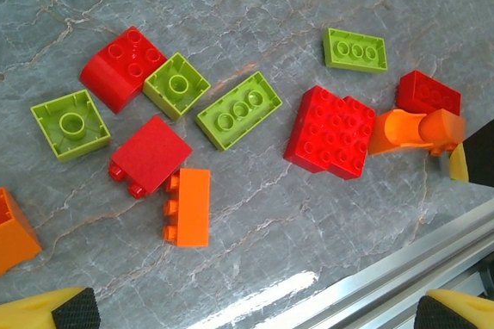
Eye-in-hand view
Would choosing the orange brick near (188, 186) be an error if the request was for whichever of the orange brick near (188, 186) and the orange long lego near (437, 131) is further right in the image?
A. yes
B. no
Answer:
A. yes
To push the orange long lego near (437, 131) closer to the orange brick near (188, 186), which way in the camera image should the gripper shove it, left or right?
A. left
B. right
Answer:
A. left
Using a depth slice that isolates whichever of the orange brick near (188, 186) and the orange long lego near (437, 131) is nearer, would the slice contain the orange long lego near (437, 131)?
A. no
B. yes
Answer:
A. no
